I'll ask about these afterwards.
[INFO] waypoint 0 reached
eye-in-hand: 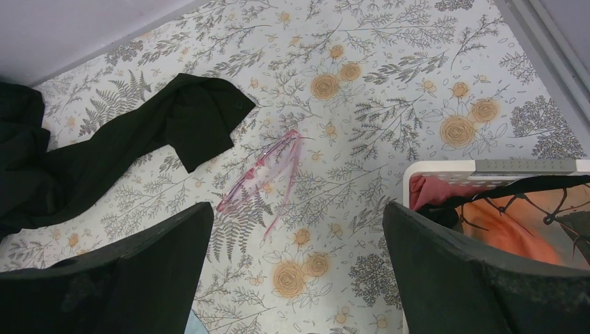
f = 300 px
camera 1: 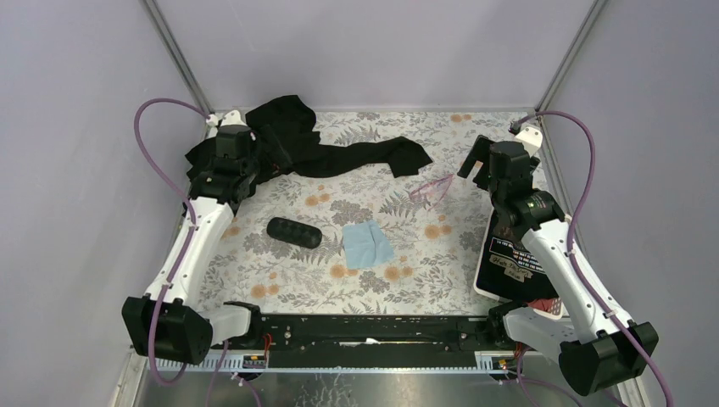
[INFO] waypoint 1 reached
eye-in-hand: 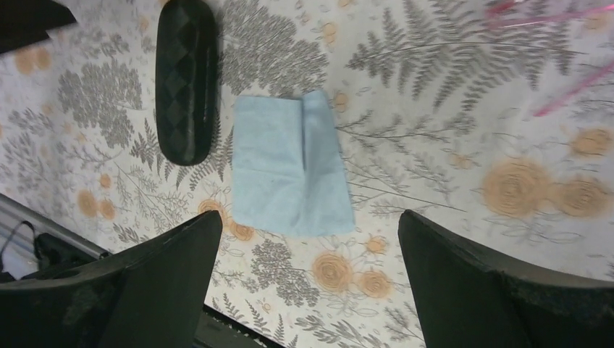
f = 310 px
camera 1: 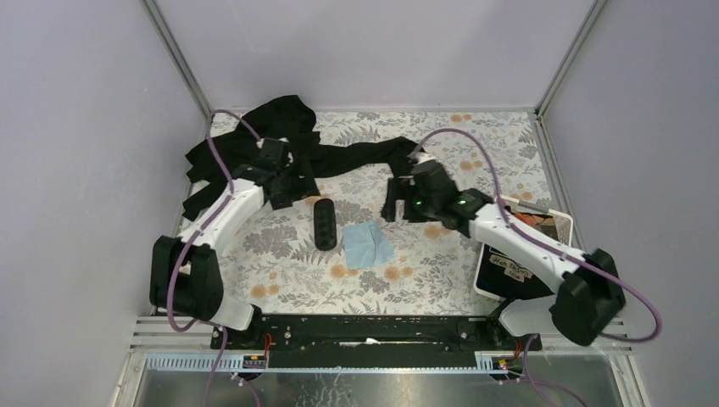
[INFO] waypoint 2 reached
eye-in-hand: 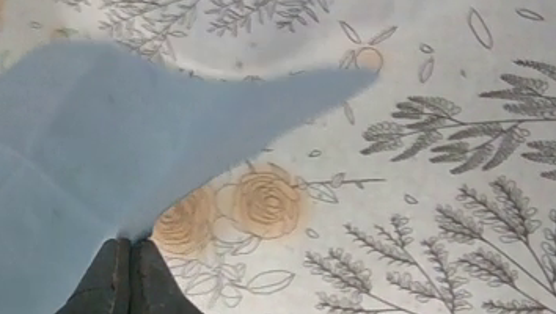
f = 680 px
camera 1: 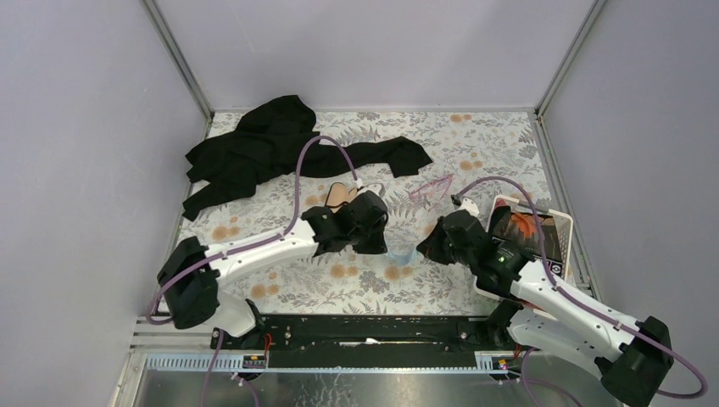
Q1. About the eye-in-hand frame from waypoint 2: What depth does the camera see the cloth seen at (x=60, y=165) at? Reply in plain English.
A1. The estimated depth of the cloth seen at (x=60, y=165) from the camera is 16.6 centimetres.

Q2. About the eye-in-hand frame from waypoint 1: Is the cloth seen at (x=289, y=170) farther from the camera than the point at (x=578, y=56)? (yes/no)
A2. Yes

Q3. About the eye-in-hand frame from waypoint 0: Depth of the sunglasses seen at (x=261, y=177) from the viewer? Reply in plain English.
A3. The sunglasses seen at (x=261, y=177) has a depth from the camera of 41.9 centimetres.

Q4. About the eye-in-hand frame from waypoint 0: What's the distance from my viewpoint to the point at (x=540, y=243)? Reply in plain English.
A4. The point at (x=540, y=243) has a depth from the camera of 25.0 centimetres.

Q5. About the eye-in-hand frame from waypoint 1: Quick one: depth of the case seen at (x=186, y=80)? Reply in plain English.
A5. Relative to the camera, the case seen at (x=186, y=80) sits at a depth of 29.7 centimetres.

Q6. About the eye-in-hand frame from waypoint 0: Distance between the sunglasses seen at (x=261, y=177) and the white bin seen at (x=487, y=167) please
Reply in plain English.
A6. The distance separating the sunglasses seen at (x=261, y=177) and the white bin seen at (x=487, y=167) is roughly 26.8 centimetres.

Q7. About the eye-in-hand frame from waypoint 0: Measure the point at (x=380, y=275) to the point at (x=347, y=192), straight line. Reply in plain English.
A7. The direct distance between the point at (x=380, y=275) and the point at (x=347, y=192) works out to 10.7 centimetres.

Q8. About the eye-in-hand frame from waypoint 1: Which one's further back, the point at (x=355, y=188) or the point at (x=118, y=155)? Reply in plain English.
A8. Measured from the camera, the farther of the point at (x=355, y=188) and the point at (x=118, y=155) is the point at (x=118, y=155).

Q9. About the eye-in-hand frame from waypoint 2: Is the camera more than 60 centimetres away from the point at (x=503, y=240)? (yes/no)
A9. No

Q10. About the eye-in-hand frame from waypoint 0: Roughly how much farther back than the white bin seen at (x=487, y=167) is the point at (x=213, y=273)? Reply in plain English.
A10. The point at (x=213, y=273) is more remote from the camera than the white bin seen at (x=487, y=167) by 13.4 centimetres.

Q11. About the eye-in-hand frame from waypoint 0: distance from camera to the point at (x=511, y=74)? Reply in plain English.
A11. The depth of the point at (x=511, y=74) is 36.6 centimetres.

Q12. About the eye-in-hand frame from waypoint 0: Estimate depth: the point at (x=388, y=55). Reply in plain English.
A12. The distance from the camera to the point at (x=388, y=55) is 40.9 centimetres.

